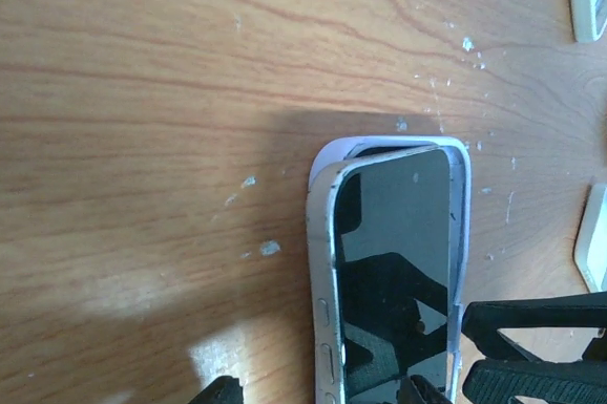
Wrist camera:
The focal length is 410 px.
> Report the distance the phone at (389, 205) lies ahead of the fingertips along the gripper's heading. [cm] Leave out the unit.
3.6
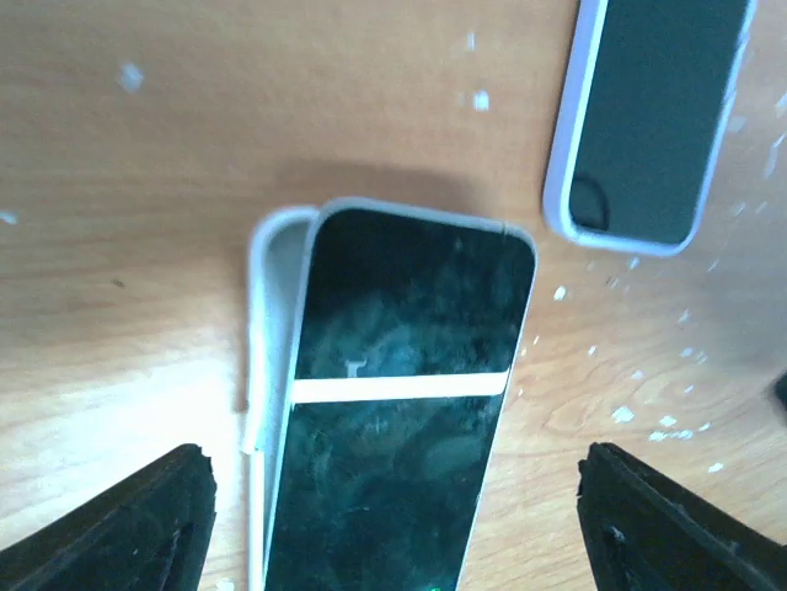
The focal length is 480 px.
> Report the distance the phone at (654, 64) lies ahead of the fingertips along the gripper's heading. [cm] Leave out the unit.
12.0
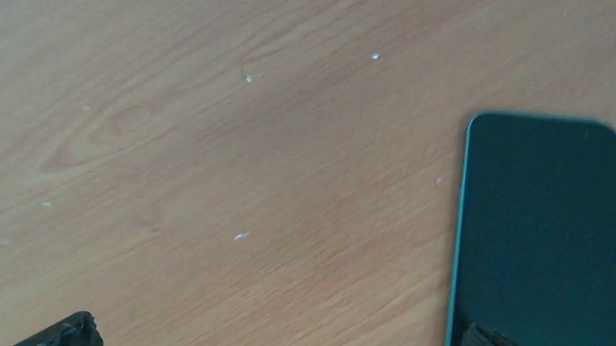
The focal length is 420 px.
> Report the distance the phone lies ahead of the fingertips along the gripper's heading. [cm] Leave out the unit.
8.9
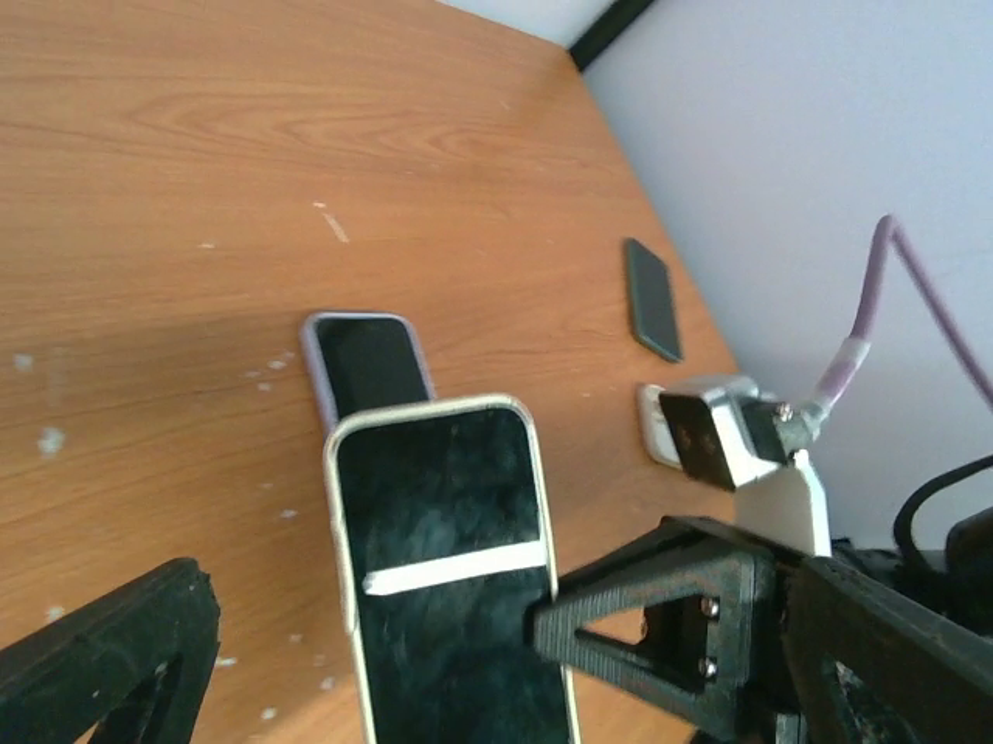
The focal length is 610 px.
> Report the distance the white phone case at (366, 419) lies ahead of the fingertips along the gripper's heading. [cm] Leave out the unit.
11.2
